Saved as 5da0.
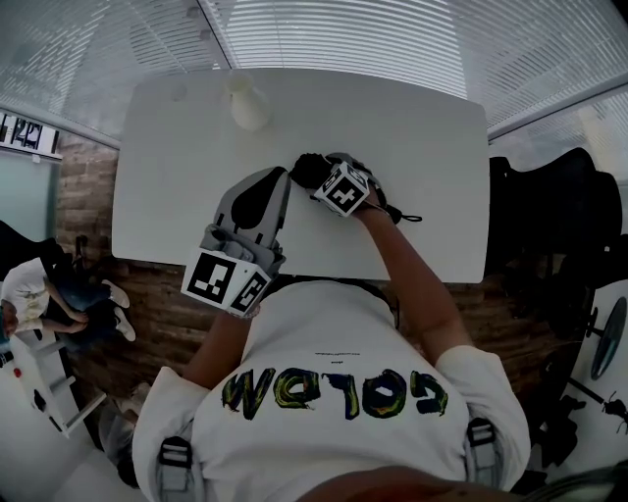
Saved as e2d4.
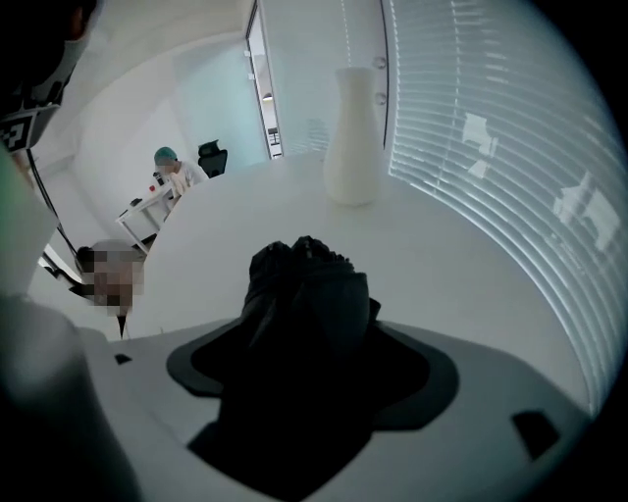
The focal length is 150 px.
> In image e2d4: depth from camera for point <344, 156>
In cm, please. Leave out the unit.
20.5
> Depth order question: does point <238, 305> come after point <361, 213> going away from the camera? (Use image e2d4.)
no
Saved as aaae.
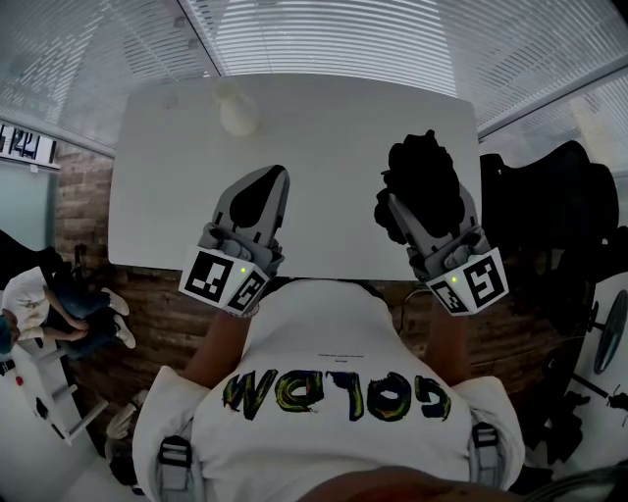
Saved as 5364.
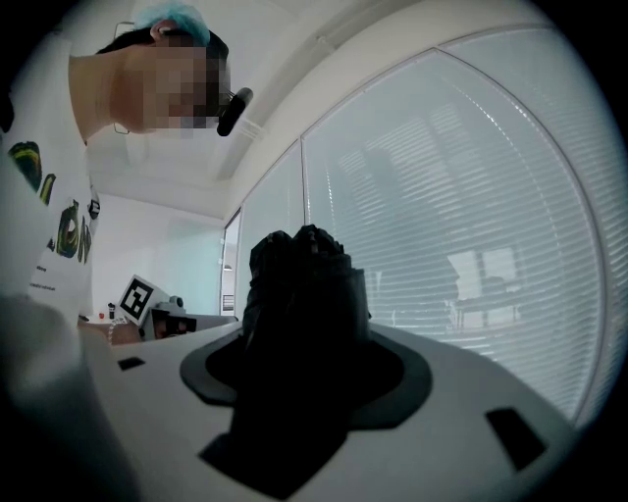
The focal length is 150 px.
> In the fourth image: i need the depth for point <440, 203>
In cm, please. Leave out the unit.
37.6
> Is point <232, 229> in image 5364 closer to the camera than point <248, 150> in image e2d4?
no
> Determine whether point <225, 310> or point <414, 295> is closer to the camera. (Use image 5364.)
point <414, 295>
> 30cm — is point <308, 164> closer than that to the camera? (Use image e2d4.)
no
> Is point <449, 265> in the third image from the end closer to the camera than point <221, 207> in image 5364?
yes
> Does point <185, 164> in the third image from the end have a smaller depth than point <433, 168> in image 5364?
no
